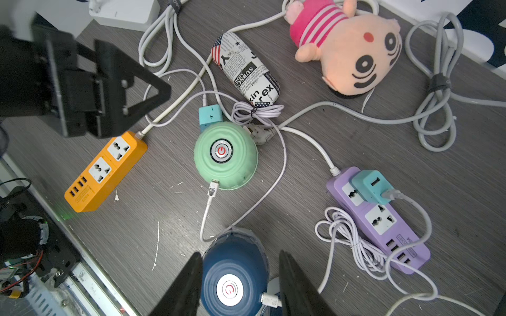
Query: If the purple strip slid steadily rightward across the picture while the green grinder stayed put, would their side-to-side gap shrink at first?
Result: no
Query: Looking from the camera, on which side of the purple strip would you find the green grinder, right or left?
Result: left
